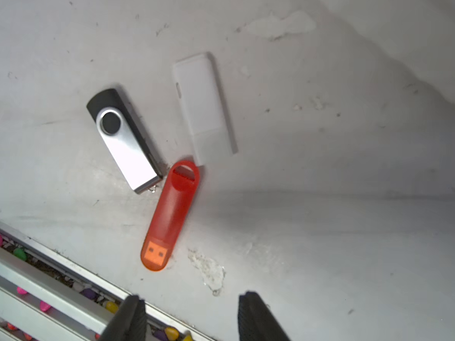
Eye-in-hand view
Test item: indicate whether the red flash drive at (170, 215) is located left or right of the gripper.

left

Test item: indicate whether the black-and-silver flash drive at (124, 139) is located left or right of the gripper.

left

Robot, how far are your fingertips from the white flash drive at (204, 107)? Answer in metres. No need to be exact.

roughly 0.09 metres

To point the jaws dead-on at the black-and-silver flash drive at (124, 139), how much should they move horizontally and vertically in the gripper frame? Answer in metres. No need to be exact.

left 0.04 metres, up 0.04 metres

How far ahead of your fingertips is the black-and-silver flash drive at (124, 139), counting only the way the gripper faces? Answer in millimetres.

roughly 66 millimetres

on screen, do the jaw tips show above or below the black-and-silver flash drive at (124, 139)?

below

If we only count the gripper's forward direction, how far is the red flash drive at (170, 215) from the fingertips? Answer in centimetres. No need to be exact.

roughly 5 centimetres

